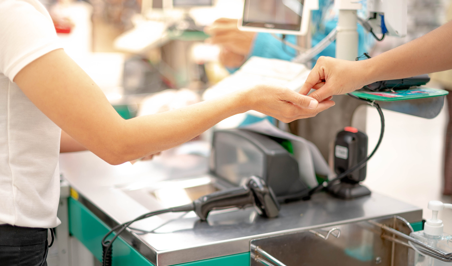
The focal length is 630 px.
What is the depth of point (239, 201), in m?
1.46
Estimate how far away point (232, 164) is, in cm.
168.3
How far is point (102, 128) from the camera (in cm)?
110.8
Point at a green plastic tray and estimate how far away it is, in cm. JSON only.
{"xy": [401, 94], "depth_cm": 130.4}
